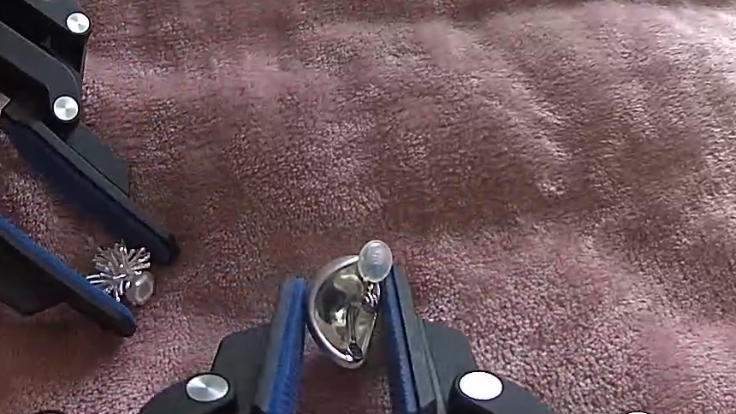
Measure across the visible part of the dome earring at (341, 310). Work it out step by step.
Physical span ~ 2.4 cm
Edge pixels: (330, 356), (357, 254)
Span in pixels = sqrt((357 - 330)**2 + (356 - 254)**2) = 106 px
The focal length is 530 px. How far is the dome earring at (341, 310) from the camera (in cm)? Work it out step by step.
Distance from the camera = focal length * physical span / span in pixels = 530 * 2.4 / 106 = 12.0 cm
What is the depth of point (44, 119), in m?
0.123
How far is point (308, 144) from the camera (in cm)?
15.1
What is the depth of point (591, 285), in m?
0.127
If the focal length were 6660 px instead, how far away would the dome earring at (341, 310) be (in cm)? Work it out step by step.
Distance from the camera = focal length * physical span / span in pixels = 6660 * 2.4 / 106 = 150.8 cm
